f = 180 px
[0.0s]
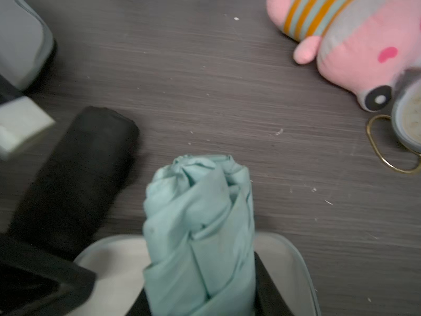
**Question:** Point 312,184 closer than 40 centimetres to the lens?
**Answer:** yes

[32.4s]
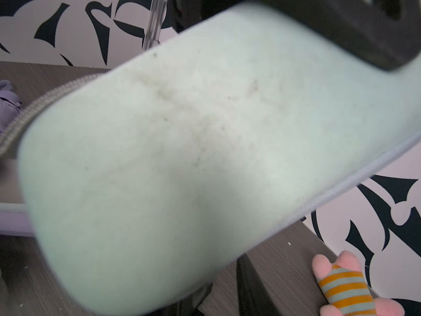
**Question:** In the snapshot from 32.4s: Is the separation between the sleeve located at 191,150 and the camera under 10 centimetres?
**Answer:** yes

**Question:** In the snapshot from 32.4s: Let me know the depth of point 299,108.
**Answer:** roughly 6.3 centimetres

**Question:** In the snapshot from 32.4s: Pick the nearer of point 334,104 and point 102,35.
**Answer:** point 334,104

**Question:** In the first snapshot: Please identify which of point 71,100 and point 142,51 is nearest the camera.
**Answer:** point 71,100

